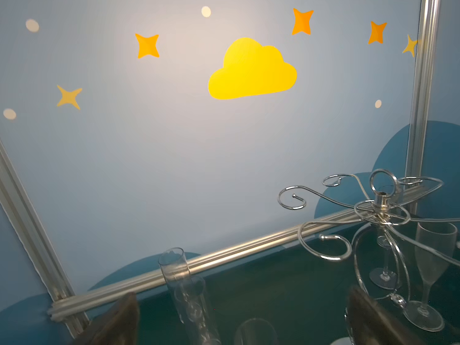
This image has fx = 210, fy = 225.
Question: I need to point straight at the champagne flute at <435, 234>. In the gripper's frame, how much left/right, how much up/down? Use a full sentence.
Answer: It's 35 cm right and 16 cm down in the gripper's frame.

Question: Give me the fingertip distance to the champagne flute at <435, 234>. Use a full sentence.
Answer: From the end effector fingertips to the champagne flute at <435, 234> it is 44 cm.

